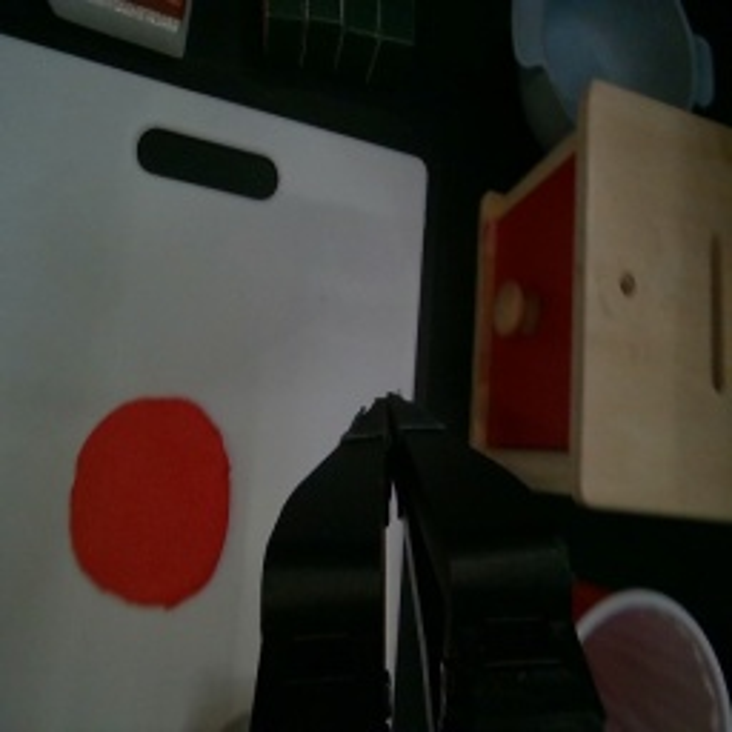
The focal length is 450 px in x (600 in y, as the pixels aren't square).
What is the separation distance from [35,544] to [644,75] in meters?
0.500

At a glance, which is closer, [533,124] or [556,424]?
[556,424]

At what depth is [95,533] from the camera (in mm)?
244

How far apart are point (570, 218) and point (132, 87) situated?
0.272 m

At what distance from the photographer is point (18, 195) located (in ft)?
0.838

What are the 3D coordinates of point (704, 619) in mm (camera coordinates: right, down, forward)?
(264, 146, 343)

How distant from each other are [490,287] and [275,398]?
15.8 centimetres

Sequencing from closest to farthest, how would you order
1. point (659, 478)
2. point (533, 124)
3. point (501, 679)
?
point (501, 679), point (659, 478), point (533, 124)

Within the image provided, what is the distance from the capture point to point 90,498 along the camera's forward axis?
24.5 centimetres

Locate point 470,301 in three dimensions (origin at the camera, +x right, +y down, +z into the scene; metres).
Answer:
(0.076, -0.035, 0.318)

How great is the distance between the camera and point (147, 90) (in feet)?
0.925

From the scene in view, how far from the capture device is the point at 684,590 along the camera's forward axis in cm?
34.2

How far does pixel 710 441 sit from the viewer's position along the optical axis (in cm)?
22.8

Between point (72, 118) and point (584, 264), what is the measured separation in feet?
0.985

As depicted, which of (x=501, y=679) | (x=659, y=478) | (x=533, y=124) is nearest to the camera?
(x=501, y=679)

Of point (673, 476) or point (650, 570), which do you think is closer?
point (673, 476)

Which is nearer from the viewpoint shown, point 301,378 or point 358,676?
point 358,676

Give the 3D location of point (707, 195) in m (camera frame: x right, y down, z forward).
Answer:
(0.193, -0.072, 0.248)

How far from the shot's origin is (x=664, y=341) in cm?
22.9

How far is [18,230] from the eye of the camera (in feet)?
0.831

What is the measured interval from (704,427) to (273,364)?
9.41 inches

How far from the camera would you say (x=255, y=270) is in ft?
0.931

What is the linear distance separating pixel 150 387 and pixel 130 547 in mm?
68
